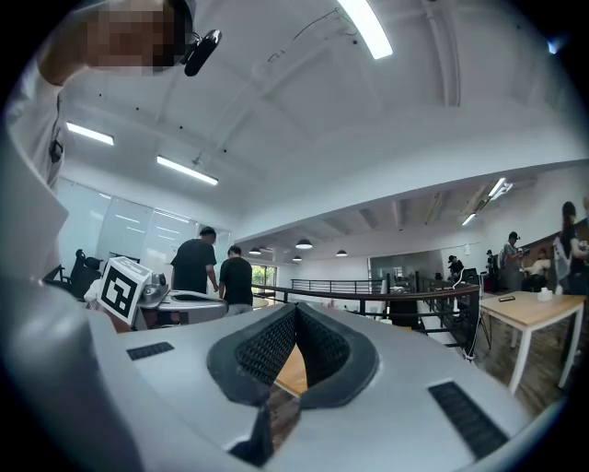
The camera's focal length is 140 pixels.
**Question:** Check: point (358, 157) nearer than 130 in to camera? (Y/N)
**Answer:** Y.

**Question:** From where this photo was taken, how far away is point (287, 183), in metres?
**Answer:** 2.918

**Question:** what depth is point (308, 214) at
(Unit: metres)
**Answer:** 2.318

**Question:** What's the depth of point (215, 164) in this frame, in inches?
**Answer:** 115.5

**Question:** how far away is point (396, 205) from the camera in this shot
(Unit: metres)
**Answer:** 3.886

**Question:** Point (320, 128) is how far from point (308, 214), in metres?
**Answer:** 1.718

